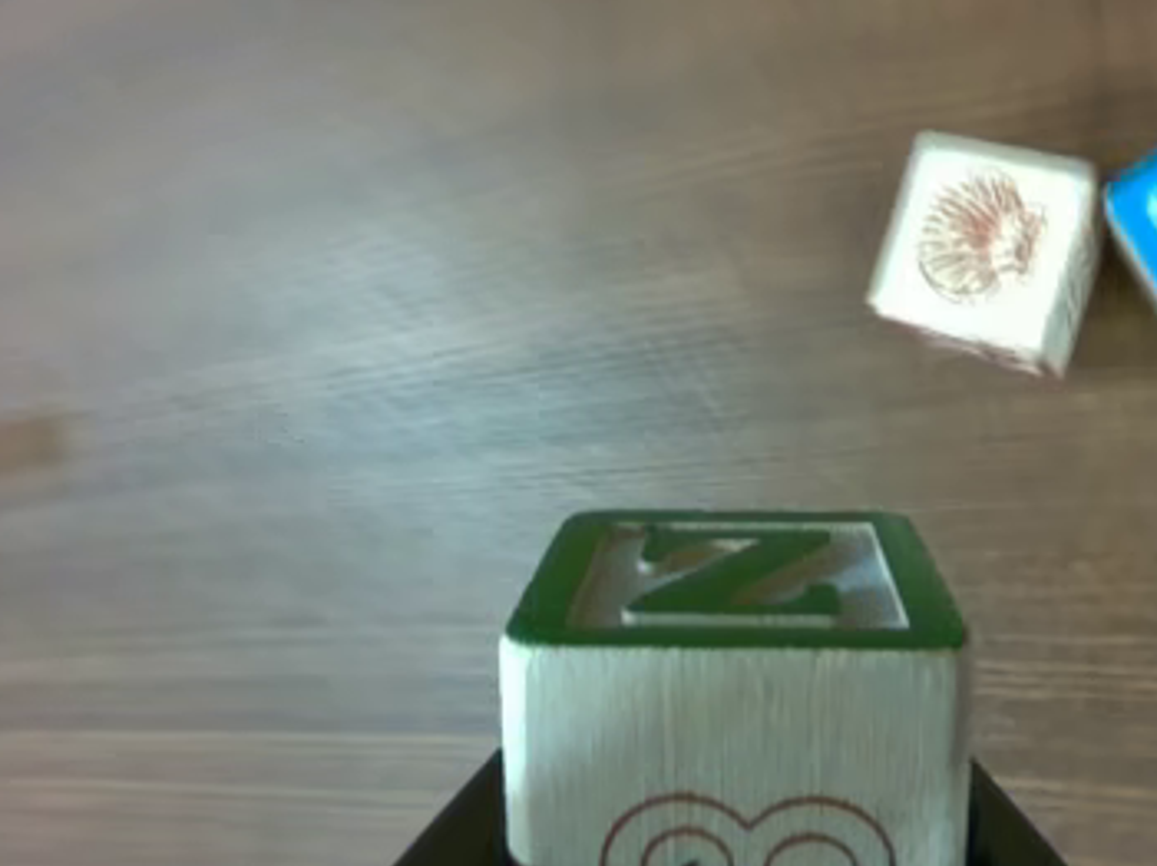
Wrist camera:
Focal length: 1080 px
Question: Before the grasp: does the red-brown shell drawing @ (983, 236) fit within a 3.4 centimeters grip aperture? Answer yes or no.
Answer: yes

